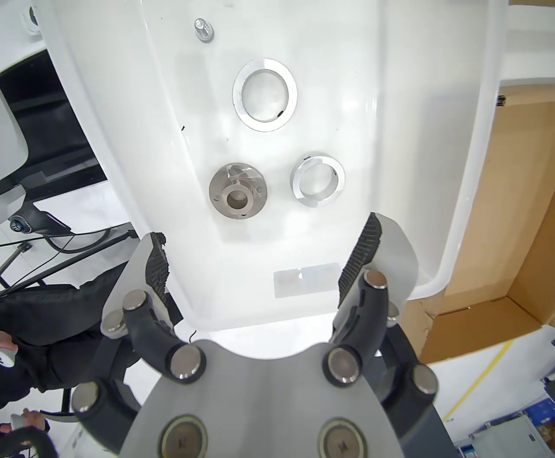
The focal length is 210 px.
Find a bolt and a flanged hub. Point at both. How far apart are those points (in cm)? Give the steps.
Bolt: pixel (204, 30), depth ≈ 14.5 cm
Flanged hub: pixel (237, 191), depth ≈ 19.6 cm
Difference across the image ≈ 11.4 cm
Depth difference = 19.6 - 14.5 = 5.1 cm
Straight-line distance = √(difference across the image² + depth difference²) = √(11.4² + 5.1²) = 12.5 cm
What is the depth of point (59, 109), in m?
0.467
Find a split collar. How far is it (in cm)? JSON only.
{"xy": [317, 181], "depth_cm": 20.6}
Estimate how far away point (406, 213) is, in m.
0.227
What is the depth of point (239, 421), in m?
0.047
